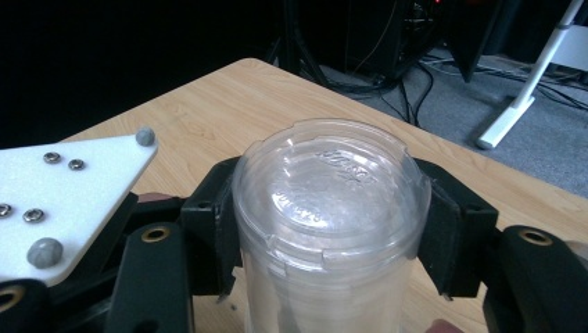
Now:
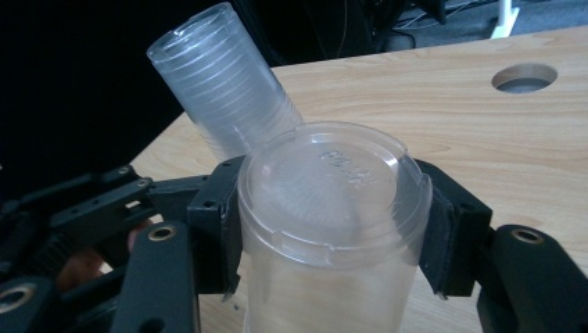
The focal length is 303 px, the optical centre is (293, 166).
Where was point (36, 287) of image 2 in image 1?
on the gripper
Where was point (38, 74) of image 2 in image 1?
out of view
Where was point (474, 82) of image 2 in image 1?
hidden
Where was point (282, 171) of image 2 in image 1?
moved
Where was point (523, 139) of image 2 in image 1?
out of view
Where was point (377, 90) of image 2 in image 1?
hidden
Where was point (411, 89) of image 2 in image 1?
hidden
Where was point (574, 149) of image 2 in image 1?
out of view
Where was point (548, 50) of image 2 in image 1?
out of view
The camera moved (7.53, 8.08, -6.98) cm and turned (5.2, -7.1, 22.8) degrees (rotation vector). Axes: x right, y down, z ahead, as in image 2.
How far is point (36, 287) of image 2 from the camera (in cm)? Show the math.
Same point in image 1: it moves with the camera, so can't triangulate
Depth ≈ 5.6 cm
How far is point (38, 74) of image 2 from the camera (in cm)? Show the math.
Same point in image 1: out of view, so can't triangulate
Depth ≈ 83.4 cm
